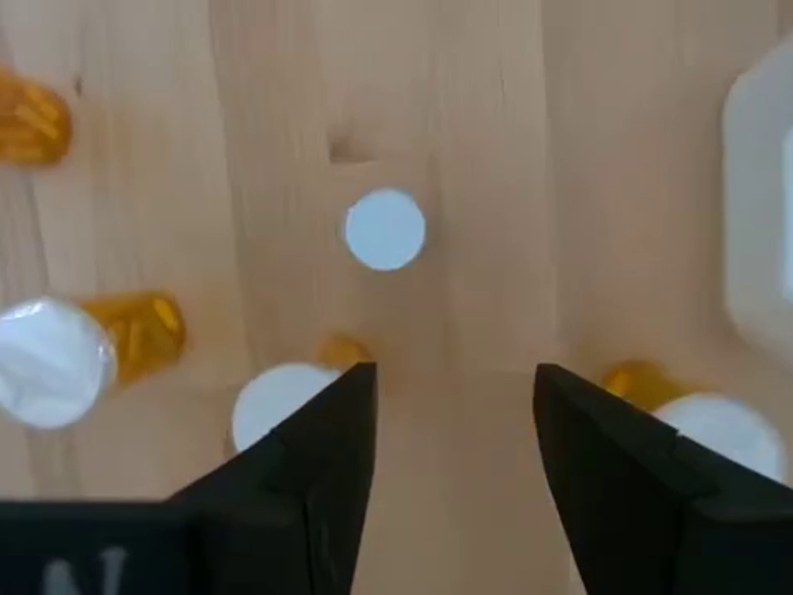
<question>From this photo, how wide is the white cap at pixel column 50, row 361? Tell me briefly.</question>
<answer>The real width of the white cap at pixel column 50, row 361 is roughly 1.7 inches.</answer>
